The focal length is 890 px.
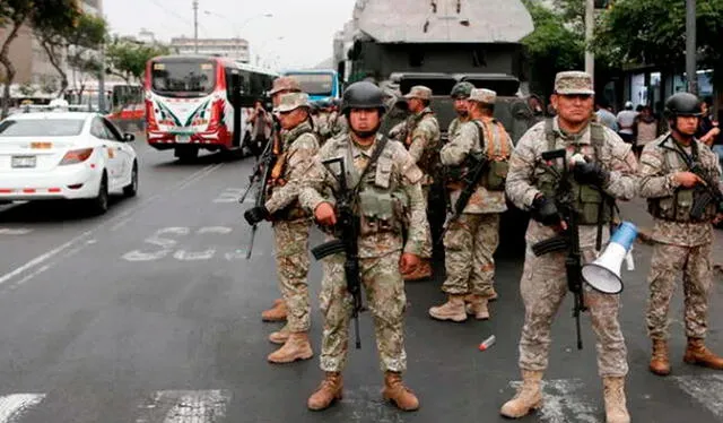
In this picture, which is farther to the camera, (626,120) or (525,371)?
(626,120)

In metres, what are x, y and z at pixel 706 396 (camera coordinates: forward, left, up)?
(5.36, -2.08, -1.11)

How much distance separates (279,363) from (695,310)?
2829 millimetres

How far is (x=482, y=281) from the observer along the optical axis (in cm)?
736

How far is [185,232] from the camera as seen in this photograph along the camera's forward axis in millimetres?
12148

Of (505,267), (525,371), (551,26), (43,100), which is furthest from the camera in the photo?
(43,100)

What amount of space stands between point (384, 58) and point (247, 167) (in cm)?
1110

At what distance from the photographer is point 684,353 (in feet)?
20.6

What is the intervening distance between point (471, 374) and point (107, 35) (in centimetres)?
5857

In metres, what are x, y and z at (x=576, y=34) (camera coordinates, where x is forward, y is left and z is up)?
(27.09, -6.56, 5.39)

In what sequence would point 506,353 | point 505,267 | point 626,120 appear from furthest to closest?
point 626,120, point 505,267, point 506,353

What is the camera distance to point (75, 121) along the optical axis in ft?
45.7

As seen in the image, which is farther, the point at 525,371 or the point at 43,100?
the point at 43,100

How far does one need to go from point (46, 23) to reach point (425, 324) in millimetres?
26589

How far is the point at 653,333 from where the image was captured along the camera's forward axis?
5.86 metres

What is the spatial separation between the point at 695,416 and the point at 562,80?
2.04 metres

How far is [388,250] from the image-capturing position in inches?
201

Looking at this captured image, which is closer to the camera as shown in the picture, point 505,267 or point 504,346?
point 504,346

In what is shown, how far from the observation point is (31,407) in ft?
17.2

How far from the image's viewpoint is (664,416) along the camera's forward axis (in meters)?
5.05

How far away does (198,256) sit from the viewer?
1034 cm

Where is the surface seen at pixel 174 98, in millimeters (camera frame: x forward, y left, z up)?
(24266, 5101, 3067)

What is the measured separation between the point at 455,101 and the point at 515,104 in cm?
218
